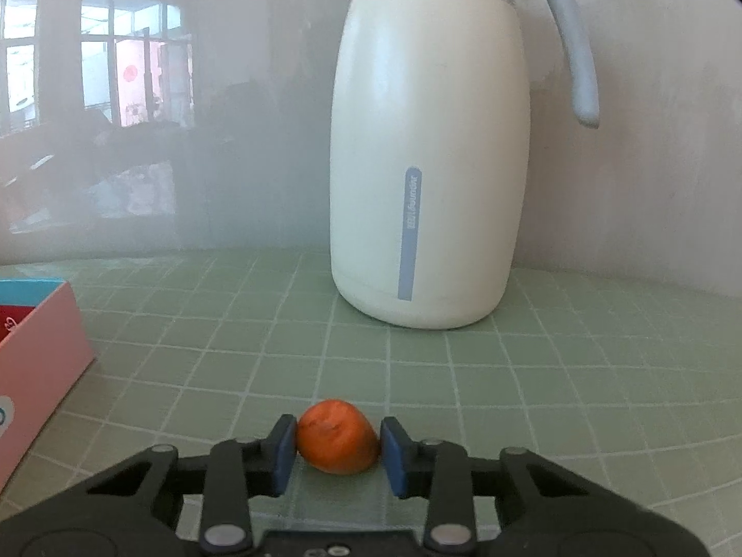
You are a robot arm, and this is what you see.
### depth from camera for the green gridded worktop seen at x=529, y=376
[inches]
About 7.9 inches

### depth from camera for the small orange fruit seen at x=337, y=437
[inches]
About 5.7 inches

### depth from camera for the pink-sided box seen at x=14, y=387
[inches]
About 5.6 inches

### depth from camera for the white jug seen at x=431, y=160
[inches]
About 7.1 inches

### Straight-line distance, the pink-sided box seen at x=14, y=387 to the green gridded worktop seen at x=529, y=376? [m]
About 0.281 metres

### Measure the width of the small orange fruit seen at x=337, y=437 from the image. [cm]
About 3.5 centimetres

